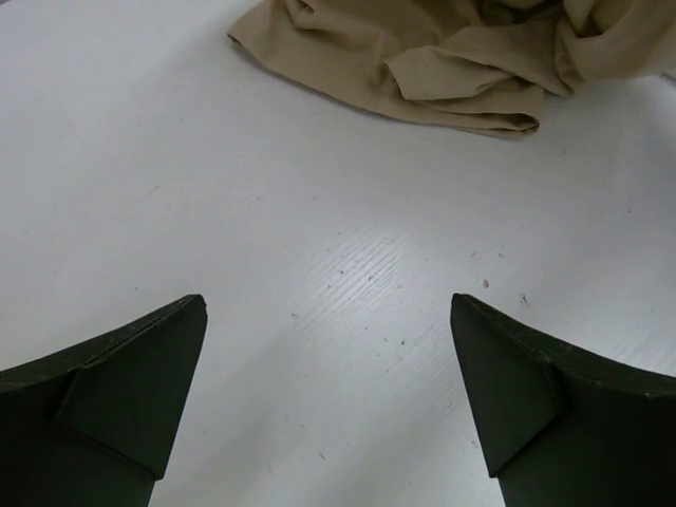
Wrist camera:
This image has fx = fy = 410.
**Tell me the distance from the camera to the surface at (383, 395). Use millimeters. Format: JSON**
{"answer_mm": 258}

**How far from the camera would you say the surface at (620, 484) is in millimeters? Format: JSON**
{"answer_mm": 64}

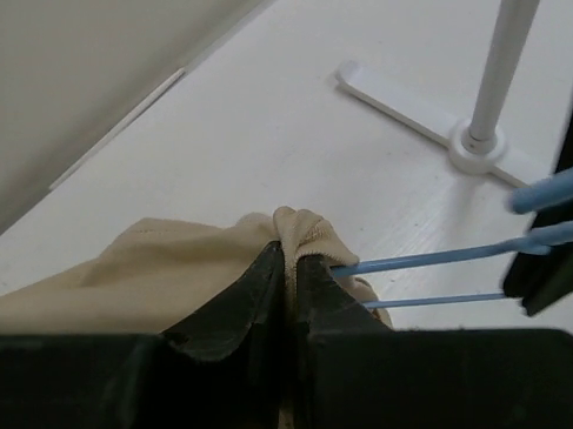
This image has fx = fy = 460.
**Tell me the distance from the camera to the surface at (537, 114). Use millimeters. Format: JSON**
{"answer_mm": 493}

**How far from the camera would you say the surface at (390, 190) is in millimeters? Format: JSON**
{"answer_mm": 498}

